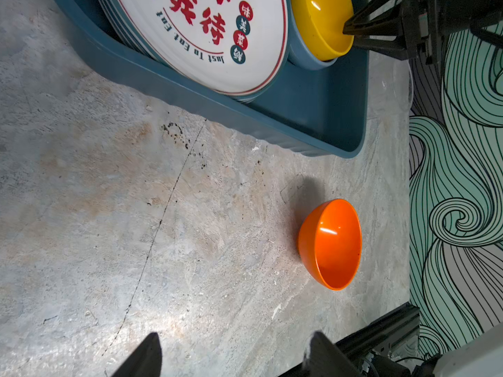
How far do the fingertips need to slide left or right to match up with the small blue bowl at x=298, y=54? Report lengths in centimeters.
right 8.3 cm
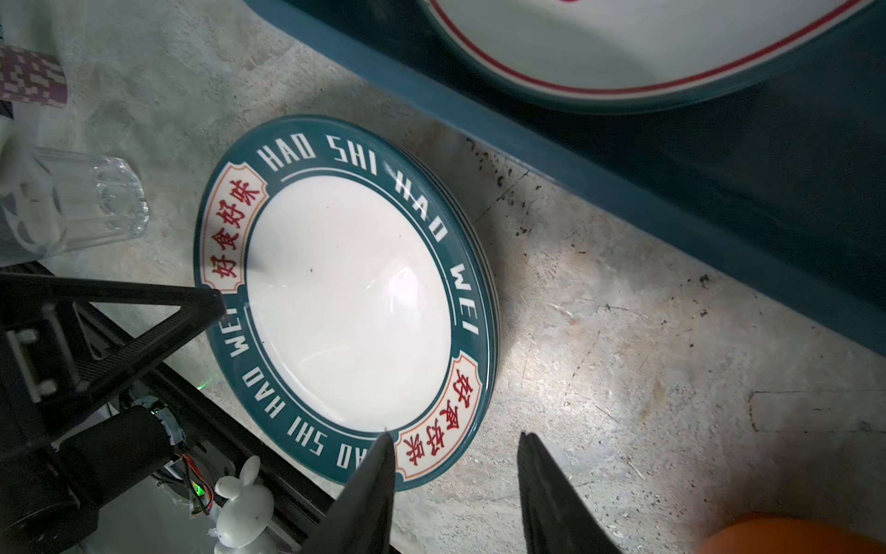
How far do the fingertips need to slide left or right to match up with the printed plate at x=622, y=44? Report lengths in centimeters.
right 6.1 cm
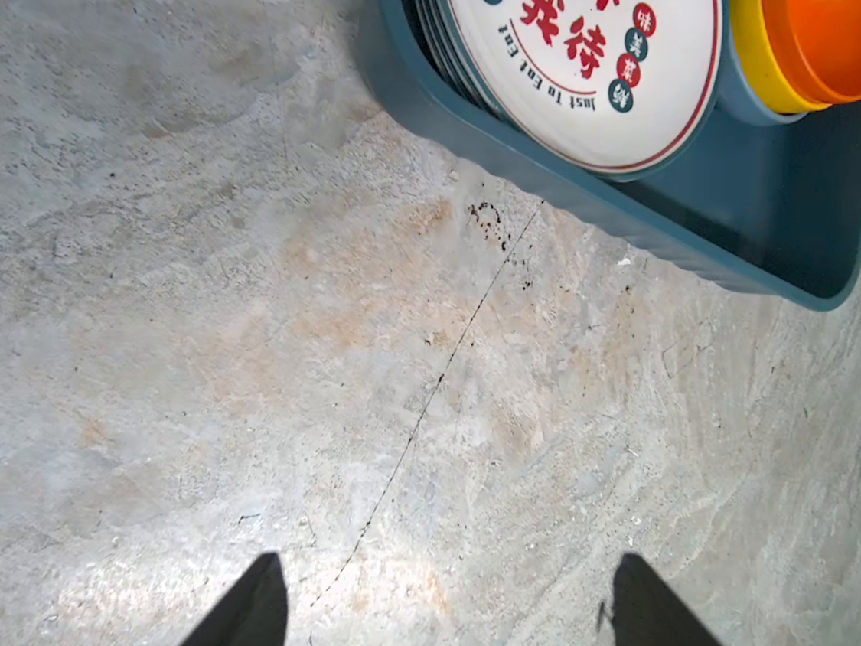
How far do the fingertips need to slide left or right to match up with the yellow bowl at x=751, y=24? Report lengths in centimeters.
right 18.2 cm
